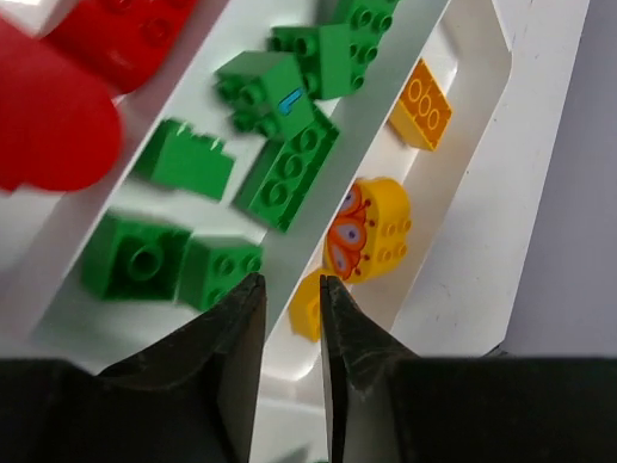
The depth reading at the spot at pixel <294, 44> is 20.5 cm.
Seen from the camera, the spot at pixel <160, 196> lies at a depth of 20.1 cm.
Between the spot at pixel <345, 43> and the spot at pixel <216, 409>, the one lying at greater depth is the spot at pixel <345, 43>.
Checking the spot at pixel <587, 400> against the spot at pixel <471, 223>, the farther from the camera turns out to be the spot at pixel <471, 223>.
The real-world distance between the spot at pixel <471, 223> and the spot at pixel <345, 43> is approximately 29.9 cm.
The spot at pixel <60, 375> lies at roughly 3.8 cm from the camera.
